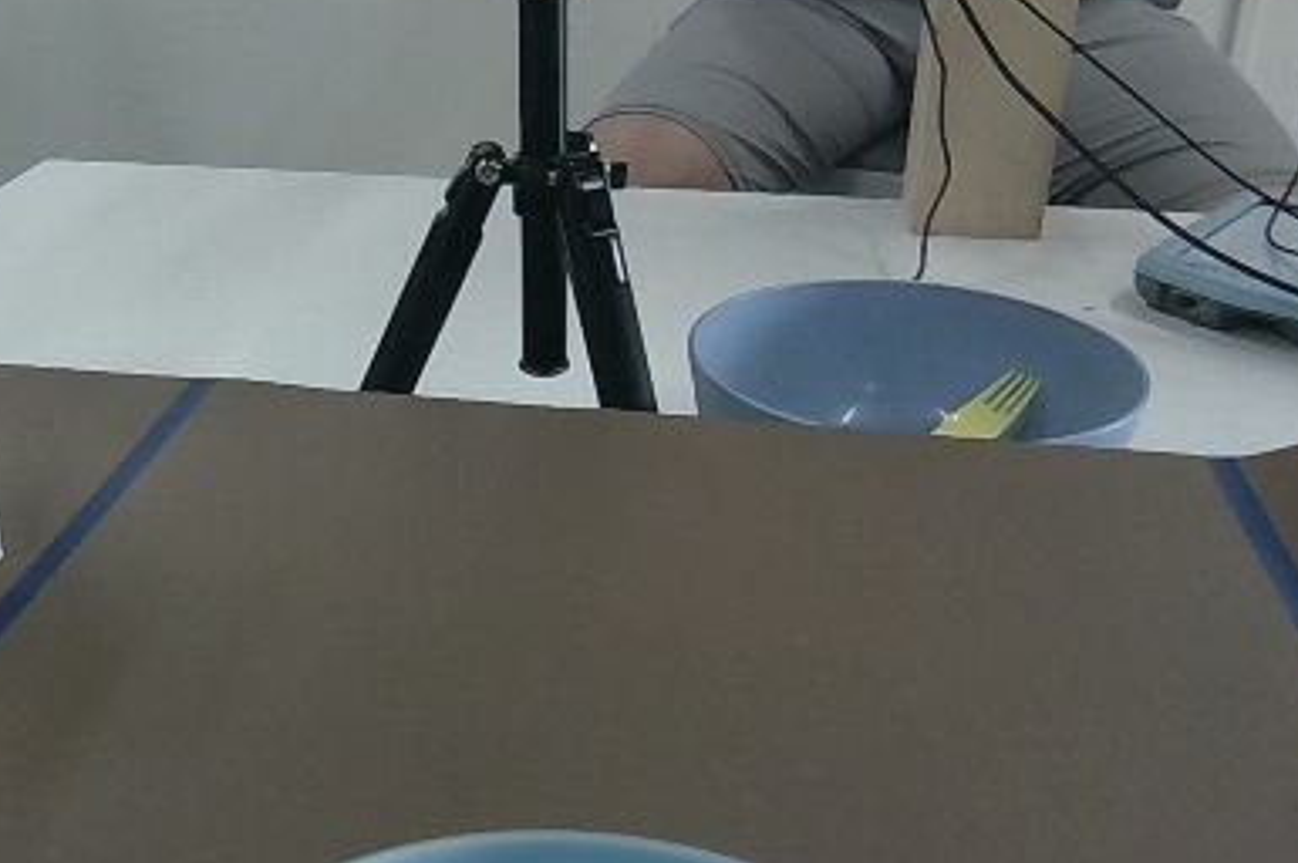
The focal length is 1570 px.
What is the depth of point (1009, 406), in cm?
74.6
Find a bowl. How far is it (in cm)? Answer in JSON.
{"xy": [878, 355], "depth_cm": 77.1}
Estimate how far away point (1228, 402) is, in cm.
87.8
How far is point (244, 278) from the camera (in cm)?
107.8
